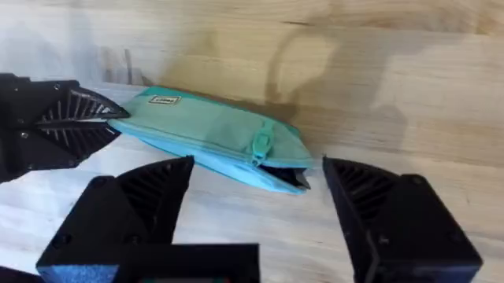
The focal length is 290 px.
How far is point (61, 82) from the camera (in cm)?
26.7
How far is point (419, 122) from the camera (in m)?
0.325
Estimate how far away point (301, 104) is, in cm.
34.6
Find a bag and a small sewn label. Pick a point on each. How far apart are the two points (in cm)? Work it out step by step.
Bag: at (244, 145), depth ~ 28.2 cm
Small sewn label: at (168, 101), depth ~ 33.3 cm
Offset in the image plane ~ 10.2 cm
Depth offset = 33.3 - 28.2 = 5.1 cm
Total distance = sqrt(offset in the image plane**2 + depth offset**2) = sqrt(10.2**2 + 5.1**2) = 11.4 cm
